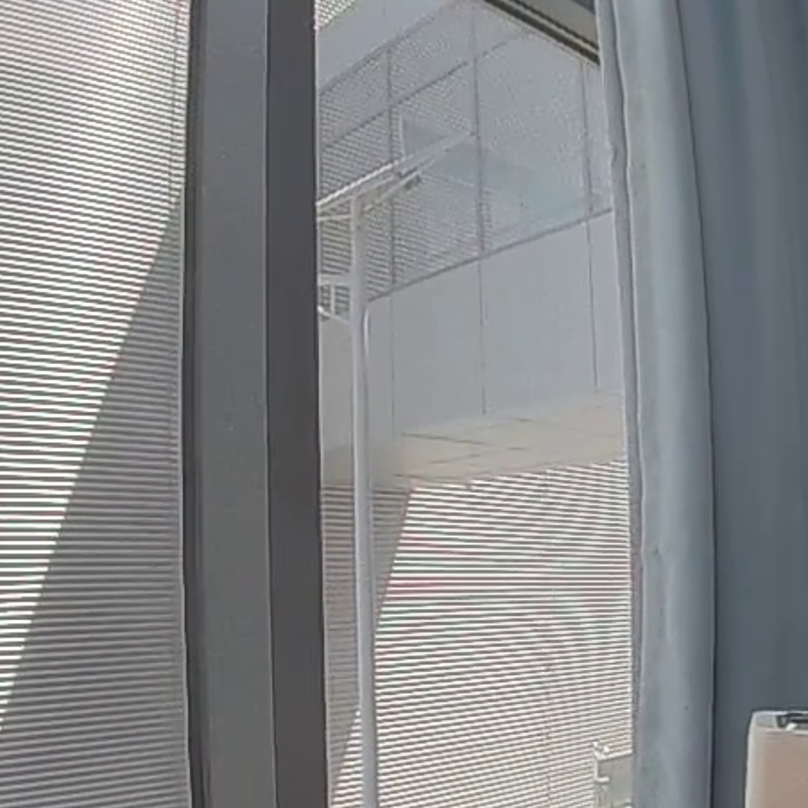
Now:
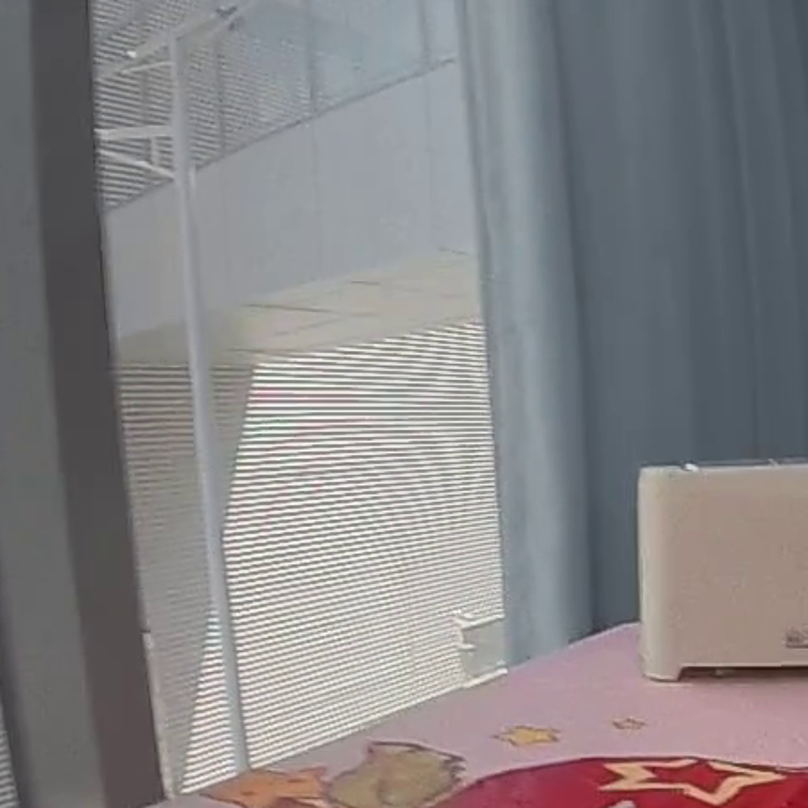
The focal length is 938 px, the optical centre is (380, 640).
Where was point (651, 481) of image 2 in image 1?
[758, 728]
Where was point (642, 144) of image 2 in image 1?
[778, 386]
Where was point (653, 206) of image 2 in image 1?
[785, 444]
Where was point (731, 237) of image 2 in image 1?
out of view
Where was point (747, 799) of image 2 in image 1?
out of view
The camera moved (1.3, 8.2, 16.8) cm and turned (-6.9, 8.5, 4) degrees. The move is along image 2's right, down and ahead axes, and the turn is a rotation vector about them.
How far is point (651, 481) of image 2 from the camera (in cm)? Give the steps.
Match in image 1: (758, 728)
Lens distortion: too large to triangulate
Depth by eye ≈ 66.6 cm
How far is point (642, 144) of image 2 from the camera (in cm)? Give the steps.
Match in image 1: (778, 386)
Lens distortion: too large to triangulate
Depth by eye ≈ 102.3 cm
